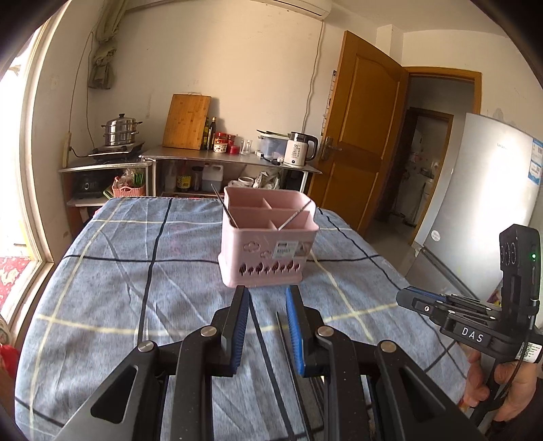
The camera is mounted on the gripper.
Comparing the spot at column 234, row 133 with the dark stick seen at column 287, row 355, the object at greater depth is the spot at column 234, row 133.
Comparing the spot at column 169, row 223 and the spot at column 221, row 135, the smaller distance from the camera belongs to the spot at column 169, row 223.
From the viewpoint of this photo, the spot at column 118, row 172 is 1.1 m away.
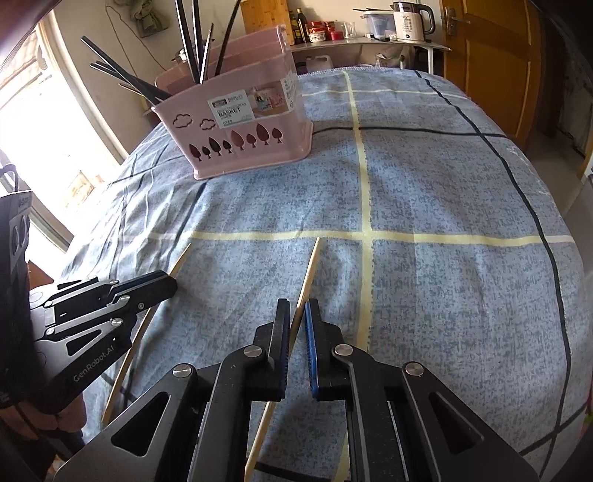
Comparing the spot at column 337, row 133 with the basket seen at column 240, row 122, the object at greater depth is the spot at column 337, row 133.
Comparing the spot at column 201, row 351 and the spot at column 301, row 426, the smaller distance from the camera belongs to the spot at column 301, row 426.
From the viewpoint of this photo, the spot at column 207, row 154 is 0.2 m away.
